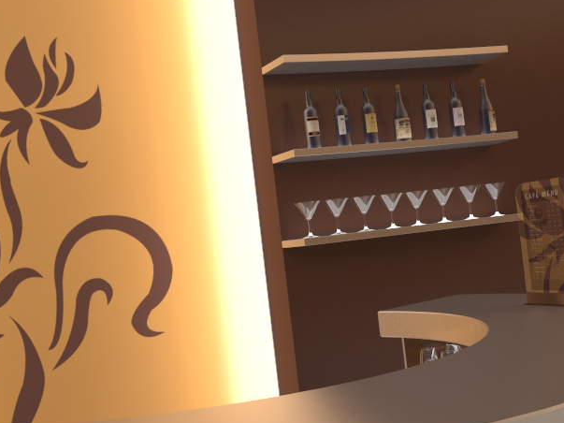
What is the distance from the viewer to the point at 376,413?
1.44m

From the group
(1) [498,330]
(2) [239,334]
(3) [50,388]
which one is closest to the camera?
(1) [498,330]

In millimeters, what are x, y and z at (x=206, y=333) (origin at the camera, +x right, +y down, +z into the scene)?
(-432, 696, 4691)

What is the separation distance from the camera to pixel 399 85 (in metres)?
4.45

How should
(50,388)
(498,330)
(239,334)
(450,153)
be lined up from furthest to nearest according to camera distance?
(239,334) > (450,153) > (50,388) > (498,330)

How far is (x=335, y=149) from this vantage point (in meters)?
4.00

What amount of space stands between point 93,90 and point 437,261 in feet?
6.76

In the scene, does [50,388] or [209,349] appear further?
[209,349]

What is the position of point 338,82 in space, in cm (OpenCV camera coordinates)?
(29, -66, 432)

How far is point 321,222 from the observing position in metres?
4.22

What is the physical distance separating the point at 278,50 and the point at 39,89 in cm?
126

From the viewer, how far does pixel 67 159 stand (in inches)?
171

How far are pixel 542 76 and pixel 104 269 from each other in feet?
8.63

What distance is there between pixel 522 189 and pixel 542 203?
0.10 metres

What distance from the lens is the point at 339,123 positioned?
4128 mm

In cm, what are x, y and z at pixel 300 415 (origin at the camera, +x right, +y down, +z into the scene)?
(3, 37, 149)

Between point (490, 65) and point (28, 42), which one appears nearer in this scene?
point (28, 42)

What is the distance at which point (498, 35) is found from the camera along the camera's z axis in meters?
4.64

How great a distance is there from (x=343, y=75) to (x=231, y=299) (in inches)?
56.6

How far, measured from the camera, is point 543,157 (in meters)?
4.66

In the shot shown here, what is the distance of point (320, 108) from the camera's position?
14.0 feet

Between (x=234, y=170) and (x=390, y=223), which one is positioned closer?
(x=390, y=223)

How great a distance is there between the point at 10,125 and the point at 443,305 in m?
2.39
